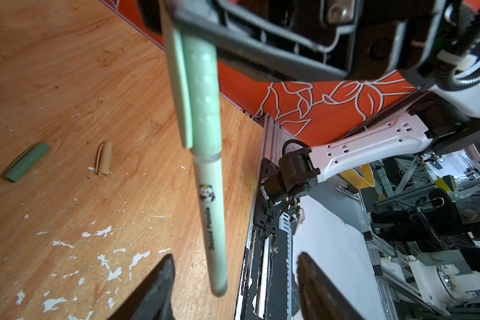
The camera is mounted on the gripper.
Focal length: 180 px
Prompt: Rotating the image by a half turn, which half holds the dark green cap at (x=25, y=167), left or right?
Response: Right.

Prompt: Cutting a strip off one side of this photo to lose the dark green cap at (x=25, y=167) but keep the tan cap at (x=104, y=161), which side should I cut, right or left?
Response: Left.

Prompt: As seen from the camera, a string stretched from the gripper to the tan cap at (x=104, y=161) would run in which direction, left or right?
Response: Left.

